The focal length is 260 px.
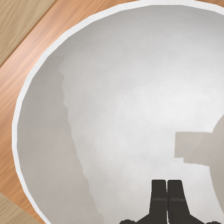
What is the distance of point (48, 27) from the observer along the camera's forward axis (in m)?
0.192

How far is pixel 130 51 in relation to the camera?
0.560 feet

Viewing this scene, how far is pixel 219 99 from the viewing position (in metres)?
0.182

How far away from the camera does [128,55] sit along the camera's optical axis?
0.570ft

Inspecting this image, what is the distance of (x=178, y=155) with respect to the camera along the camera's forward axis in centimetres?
20.6

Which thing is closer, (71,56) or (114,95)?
(71,56)

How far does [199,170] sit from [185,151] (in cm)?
1.9

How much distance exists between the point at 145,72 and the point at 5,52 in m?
1.026

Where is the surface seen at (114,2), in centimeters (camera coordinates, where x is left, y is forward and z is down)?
(-0.2, 17.9, -7.6)

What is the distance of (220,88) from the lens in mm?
176

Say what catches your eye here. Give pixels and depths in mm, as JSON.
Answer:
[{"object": "bowl", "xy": [165, 117], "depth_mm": 197}]

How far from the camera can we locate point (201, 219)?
190 millimetres

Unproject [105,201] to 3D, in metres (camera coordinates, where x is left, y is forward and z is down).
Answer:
(0.005, 0.203, 0.070)

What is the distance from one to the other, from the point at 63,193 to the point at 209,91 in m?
0.129

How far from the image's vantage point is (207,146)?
198 mm

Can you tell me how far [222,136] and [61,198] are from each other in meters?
0.128
